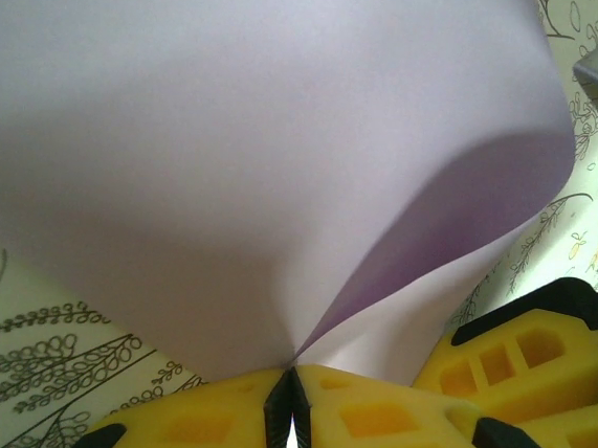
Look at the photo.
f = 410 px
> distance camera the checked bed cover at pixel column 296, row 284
I don't see the checked bed cover anywhere in the frame.
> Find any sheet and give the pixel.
column 245, row 133
